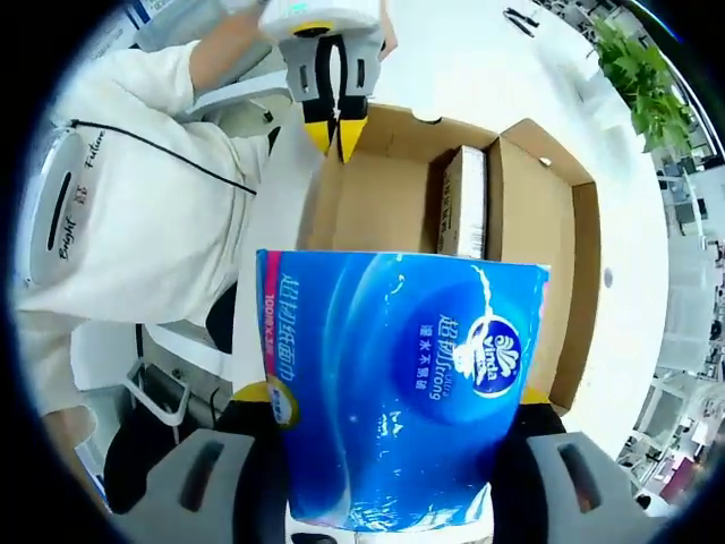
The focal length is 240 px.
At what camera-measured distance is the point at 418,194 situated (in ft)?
0.884

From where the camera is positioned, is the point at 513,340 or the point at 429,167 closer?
the point at 513,340

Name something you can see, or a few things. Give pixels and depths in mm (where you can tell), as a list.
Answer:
- green plant (639,68)
- carton (462,204): 204 mm
- tissue pack (397,387): 56 mm
- table (453,57)
- box (381,209): 264 mm

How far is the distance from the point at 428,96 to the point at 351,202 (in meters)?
0.212

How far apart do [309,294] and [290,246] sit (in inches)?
8.44

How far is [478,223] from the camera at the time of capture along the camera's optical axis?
204 mm

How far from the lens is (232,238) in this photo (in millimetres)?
311

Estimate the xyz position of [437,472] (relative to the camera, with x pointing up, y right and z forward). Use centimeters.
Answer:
(-6.0, 1.7, 5.3)

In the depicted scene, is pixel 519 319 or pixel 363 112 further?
pixel 363 112

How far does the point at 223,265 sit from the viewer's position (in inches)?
12.25

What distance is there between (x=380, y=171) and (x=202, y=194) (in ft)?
0.817

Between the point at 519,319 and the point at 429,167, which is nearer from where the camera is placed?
the point at 519,319

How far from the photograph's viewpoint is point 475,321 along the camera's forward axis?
5.7 centimetres

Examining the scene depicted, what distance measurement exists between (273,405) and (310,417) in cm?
1.4

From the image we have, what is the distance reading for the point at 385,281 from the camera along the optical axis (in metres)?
0.059

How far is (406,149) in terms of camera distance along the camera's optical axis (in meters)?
0.244

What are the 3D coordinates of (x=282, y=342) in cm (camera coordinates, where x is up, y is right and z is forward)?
(-1.8, -2.7, 6.0)

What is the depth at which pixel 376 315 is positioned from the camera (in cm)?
5.8
